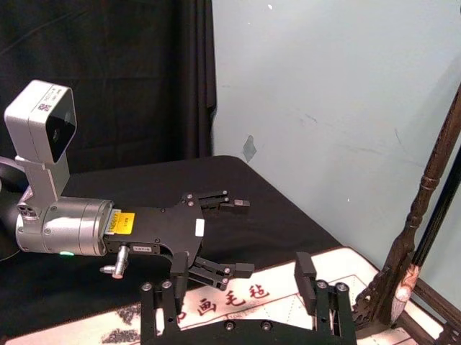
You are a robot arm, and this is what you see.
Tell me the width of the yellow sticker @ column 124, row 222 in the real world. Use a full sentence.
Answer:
From the image, the width of the yellow sticker @ column 124, row 222 is estimated at 2.2 centimeters.
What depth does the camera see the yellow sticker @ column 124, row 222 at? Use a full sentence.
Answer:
Measured from the camera, the yellow sticker @ column 124, row 222 is 29.1 centimeters away.
